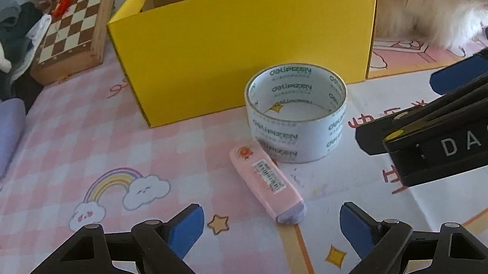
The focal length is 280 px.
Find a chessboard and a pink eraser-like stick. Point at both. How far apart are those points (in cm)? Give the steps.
Chessboard: pixel (76, 11), depth ≈ 37.2 cm
Pink eraser-like stick: pixel (267, 184), depth ≈ 18.9 cm
Gap across the image ≈ 44.7 cm
Depth gap = 37.2 − 18.9 = 18.3 cm
Straight-line distance = √(gap across the image² + depth gap²) = √(44.7² + 18.3²) = 48.3 cm
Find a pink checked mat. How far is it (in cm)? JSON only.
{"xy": [68, 152], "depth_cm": 24.8}
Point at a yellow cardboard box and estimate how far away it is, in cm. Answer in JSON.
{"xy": [235, 45], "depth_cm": 22.2}
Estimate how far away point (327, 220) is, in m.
0.185
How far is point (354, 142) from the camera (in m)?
0.231
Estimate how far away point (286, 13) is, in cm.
21.2
